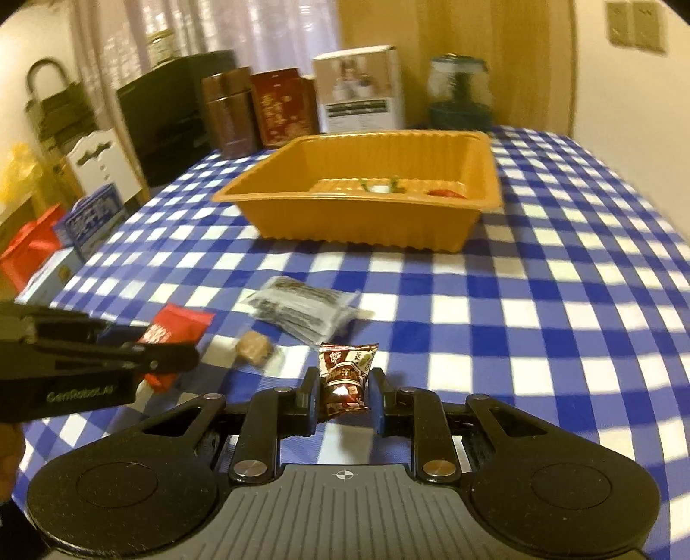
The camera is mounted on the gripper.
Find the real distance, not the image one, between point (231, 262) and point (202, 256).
About 0.047 meters apart.
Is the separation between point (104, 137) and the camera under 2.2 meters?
yes
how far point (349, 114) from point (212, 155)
About 0.366 meters.
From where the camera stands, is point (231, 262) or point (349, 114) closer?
That's point (231, 262).
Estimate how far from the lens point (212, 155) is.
About 0.672 meters from the camera.
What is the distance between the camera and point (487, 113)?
That's 0.473 meters.
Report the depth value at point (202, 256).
Roughly 0.338 meters from the viewpoint.
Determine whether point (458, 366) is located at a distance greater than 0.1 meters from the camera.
yes
